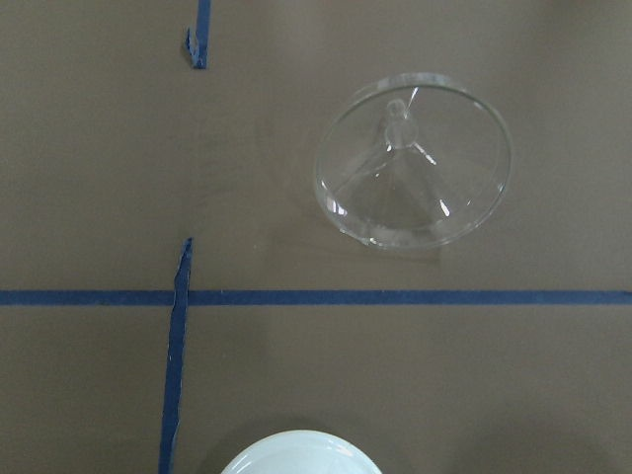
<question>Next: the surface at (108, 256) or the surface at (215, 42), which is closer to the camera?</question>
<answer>That's the surface at (108, 256).</answer>
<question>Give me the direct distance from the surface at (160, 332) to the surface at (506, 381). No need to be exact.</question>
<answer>~215 mm</answer>
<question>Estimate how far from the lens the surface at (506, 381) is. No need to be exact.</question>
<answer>It's 284 mm away.</answer>
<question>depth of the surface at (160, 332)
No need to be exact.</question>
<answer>Maybe 279 mm.</answer>
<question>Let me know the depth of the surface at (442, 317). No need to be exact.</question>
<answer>About 295 mm.</answer>
